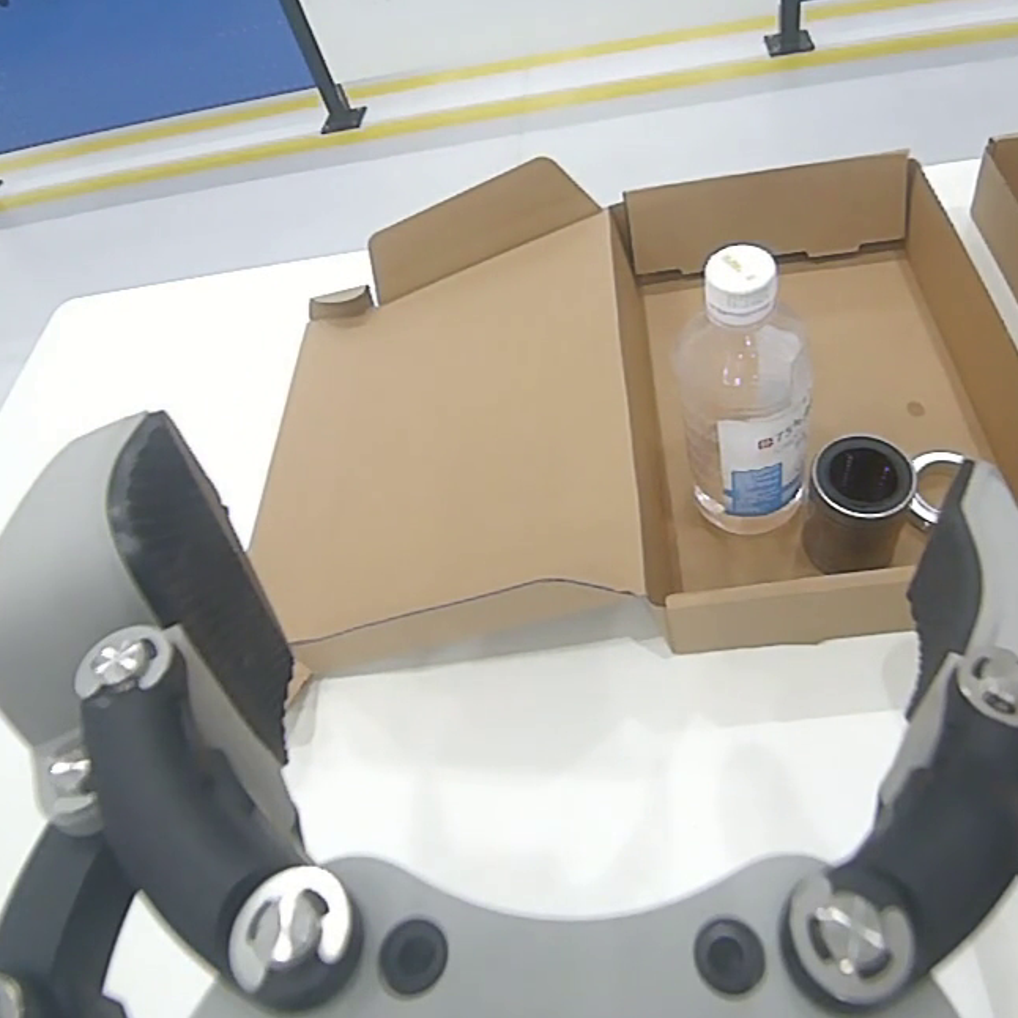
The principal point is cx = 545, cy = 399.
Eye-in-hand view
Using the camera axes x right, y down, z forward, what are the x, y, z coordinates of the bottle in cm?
(7.7, -3.0, 33.9)

